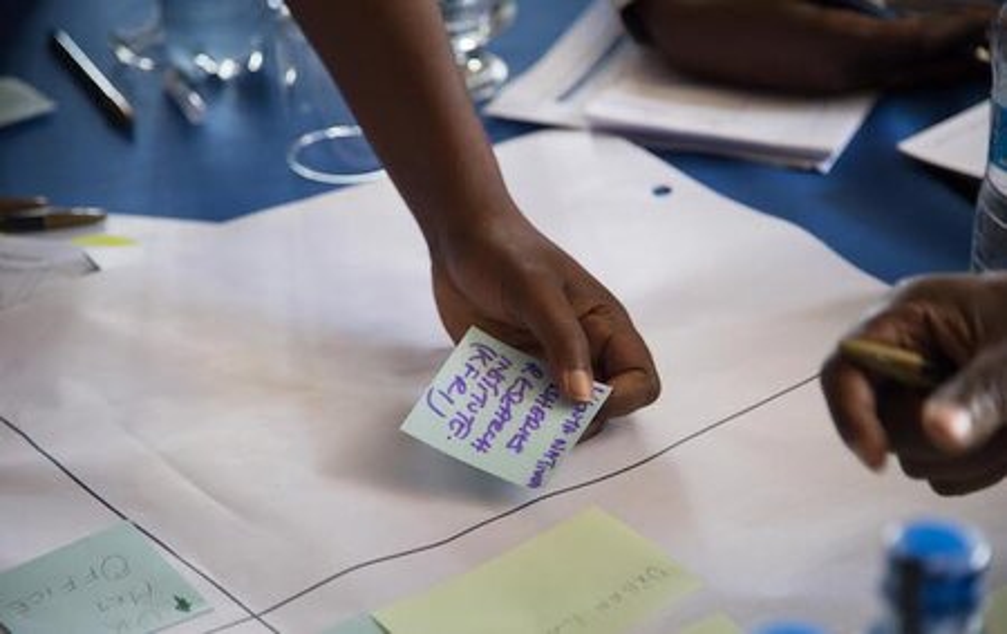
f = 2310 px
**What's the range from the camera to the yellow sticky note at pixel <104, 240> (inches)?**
53.6

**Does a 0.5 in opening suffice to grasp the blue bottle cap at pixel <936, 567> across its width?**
no

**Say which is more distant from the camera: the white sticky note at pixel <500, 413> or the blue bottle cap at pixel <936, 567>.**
white sticky note

